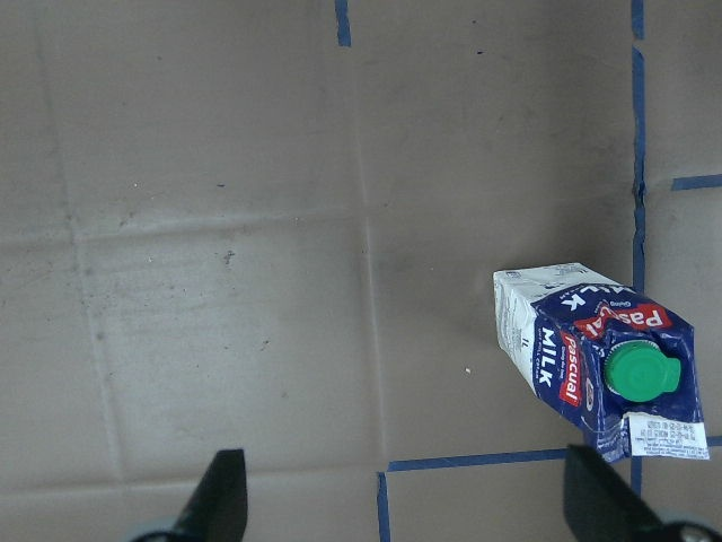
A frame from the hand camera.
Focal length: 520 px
Distance and direction, both horizontal and vertical, from the gripper's aim to the milk? Answer: Right by 10.9 cm / up by 0.7 cm.
How far should I advance the hand so its fingertips are level with the milk? Answer: 11.9 cm.
